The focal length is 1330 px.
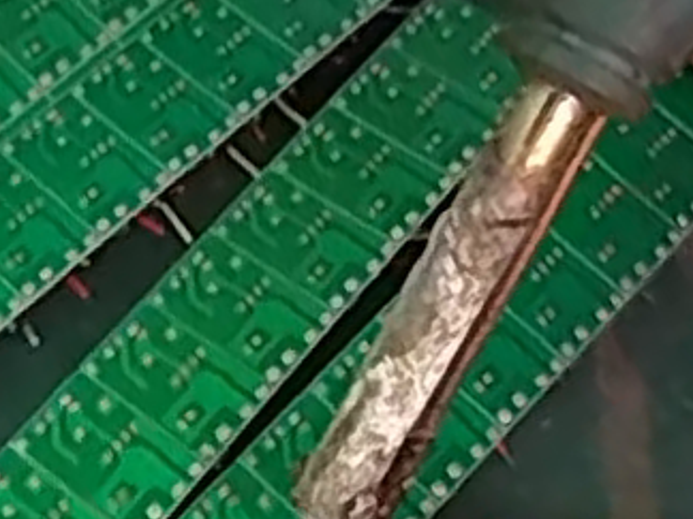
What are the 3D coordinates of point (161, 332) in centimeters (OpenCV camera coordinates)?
(-3.8, 1.5, 27.5)

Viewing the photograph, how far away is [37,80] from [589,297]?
0.130m

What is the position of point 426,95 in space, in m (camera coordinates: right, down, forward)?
(0.018, -0.036, 0.299)

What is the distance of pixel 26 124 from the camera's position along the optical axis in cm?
29.3

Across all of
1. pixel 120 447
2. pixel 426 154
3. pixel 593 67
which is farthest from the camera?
pixel 426 154

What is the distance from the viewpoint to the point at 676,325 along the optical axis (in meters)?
0.296

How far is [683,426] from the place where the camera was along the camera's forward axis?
0.288 m

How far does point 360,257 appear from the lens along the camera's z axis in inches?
11.02

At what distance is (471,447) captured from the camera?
0.267 m

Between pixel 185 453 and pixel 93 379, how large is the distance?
1.01 inches

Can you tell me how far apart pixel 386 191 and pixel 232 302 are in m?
0.042

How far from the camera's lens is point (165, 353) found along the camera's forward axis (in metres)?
0.271

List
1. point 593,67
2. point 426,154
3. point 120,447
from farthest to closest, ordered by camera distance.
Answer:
point 426,154
point 120,447
point 593,67

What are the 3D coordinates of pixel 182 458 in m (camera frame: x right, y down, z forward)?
(-0.032, 0.039, 0.260)

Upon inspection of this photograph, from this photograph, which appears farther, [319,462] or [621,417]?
[621,417]

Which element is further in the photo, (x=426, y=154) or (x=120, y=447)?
(x=426, y=154)

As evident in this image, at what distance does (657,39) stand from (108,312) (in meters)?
0.134

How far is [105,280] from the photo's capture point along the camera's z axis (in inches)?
11.41

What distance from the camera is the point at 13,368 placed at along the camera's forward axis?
0.283 m

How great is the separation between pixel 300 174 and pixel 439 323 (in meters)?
0.079

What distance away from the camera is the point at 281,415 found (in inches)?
10.49

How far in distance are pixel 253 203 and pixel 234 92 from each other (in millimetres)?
27
